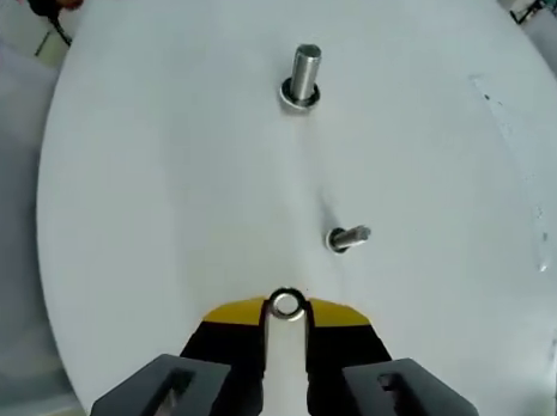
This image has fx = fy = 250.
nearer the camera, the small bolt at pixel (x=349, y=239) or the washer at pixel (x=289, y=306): The washer
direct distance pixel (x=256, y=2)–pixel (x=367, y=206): 11.5 inches
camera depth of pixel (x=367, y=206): 7.9 inches
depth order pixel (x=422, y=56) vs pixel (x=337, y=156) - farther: Pixel (x=422, y=56)
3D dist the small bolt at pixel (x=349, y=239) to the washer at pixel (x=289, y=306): 2.5 inches
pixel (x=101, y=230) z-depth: 7.2 inches
